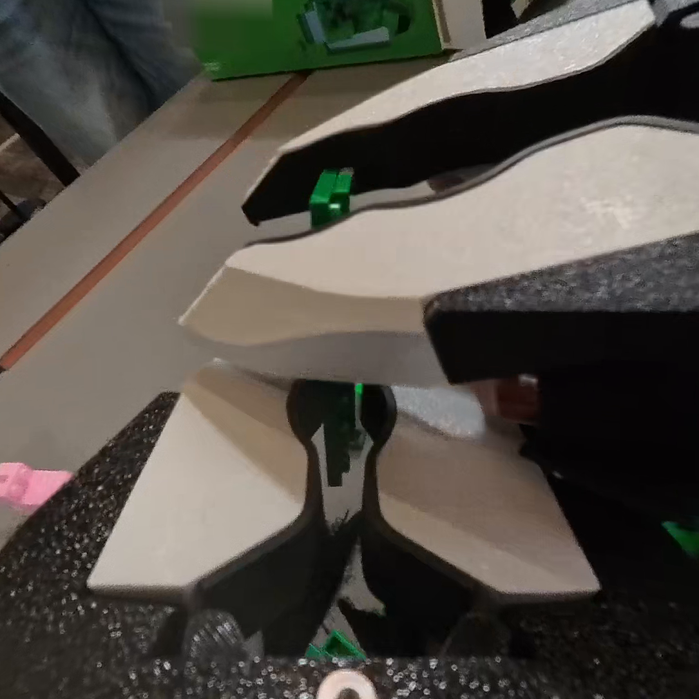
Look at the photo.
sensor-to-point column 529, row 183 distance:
7 centimeters
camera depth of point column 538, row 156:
7 centimeters
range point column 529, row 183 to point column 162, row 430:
7 centimeters
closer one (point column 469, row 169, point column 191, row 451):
point column 191, row 451
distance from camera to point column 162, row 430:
9 centimeters
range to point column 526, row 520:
7 centimeters
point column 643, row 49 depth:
9 centimeters
